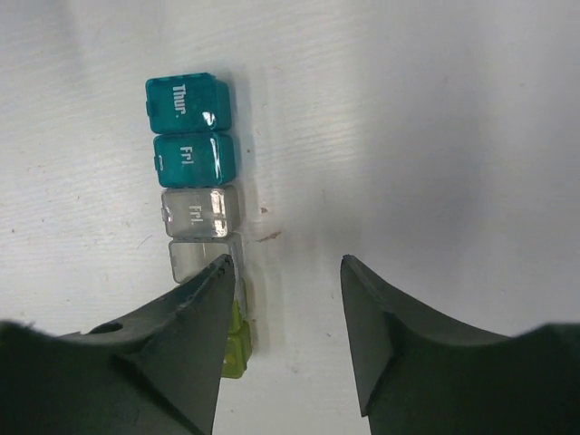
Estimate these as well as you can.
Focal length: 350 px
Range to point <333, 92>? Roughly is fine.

Approx. 186 mm

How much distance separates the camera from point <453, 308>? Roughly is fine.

Approx. 197 mm

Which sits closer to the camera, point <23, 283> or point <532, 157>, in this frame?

Point <532, 157>

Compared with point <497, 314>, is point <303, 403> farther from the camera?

Yes

